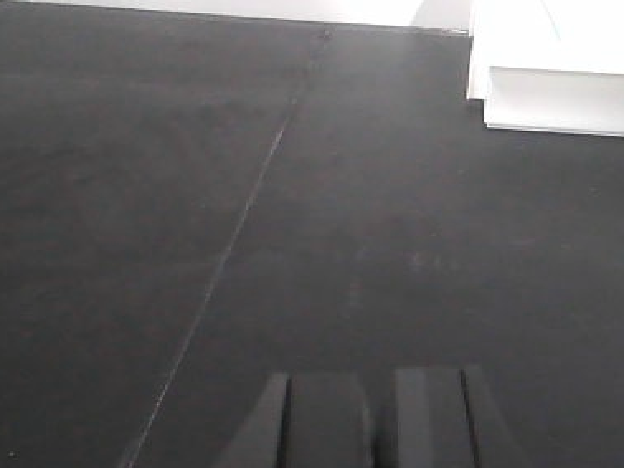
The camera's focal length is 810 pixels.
the spot at column 174, row 187 depth (from camera)	18.9 in.
the spot at column 507, row 95 rearward offset from the spot at column 17, row 324	6.0 in.
more distant of the spot at column 428, row 70 / the spot at column 547, row 126	The spot at column 428, row 70.
farther object (the spot at column 255, row 58 | the spot at column 255, row 224)	The spot at column 255, row 58.
point-to-point distance the spot at column 428, row 70–the spot at column 17, row 324	15.0 in.
